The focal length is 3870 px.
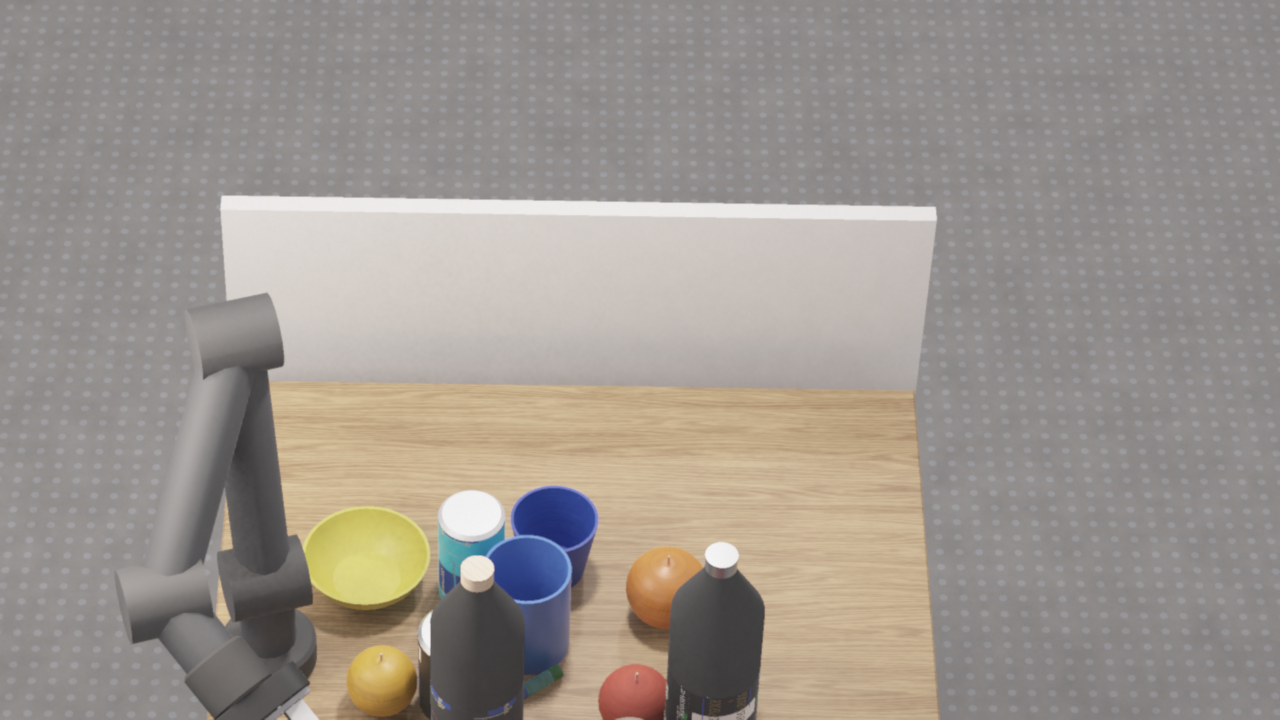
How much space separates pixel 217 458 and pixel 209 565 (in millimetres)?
1551

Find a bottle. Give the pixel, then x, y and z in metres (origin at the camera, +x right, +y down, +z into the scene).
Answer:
(477, 649), at (-0.149, 0.265, 3.543)

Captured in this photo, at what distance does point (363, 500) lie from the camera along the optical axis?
3981mm

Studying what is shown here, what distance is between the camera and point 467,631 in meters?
3.538

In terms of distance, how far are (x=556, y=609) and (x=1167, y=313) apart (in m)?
1.914

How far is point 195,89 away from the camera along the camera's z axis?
572.7 centimetres

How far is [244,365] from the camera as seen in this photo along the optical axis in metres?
3.574

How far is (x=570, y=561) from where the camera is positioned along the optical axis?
3861 mm

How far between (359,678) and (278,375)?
523 mm

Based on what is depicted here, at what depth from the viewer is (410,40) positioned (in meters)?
5.814

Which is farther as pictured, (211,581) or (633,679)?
(211,581)

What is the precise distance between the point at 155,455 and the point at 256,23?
34.46 inches

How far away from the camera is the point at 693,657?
11.773 feet

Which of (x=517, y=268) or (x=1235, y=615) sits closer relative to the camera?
(x=517, y=268)

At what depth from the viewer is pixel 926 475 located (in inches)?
206.74

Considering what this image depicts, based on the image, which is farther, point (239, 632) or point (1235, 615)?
point (1235, 615)

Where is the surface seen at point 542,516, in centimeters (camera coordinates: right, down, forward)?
(-9.9, 15.8, 391.7)

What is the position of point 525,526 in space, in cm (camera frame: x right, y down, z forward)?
(-11.6, 16.8, 390.8)
